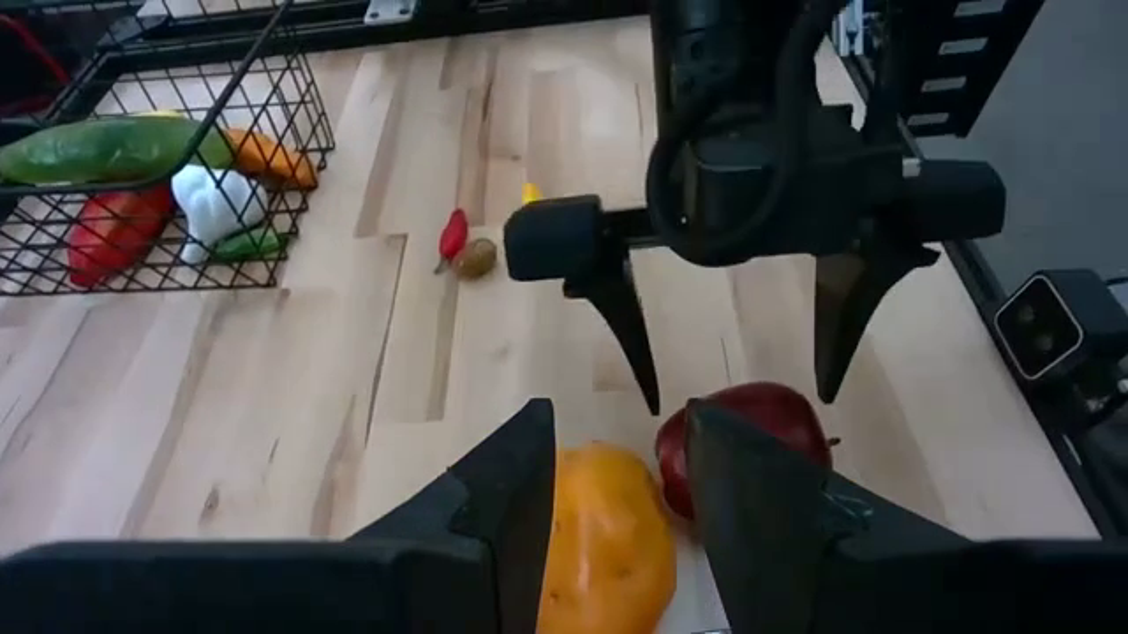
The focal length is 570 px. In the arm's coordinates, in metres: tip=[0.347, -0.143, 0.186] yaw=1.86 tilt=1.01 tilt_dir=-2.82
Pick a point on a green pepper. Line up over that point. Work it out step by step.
Green pepper: at (256, 243)
Spot straight below the gripper: (619, 590)
Offset right in the picture ≈ -0.252 m
Offset up in the picture ≈ 0.248 m
Picture right, in the arm's axes = (cos(yaw), sin(yaw)) = (cos(1.86), sin(1.86)) = (-0.285, 0.958)
Picture up, in the arm's axes = (-sin(yaw), cos(yaw)) = (-0.958, -0.285)
Move = offset right × picture right + offset up × picture up = -0.252 × (-0.285, 0.958) + 0.248 × (-0.958, -0.285) = (-0.166, -0.312) m
New position = tip + move = (0.347, -0.143) + (-0.166, -0.312) = (0.181, -0.455) m
Length of the move = √((-0.166)² + (-0.312)²) = 0.353 m
Lined up already (within 0.02 m)? 0.353 ≥ 0.02, so no
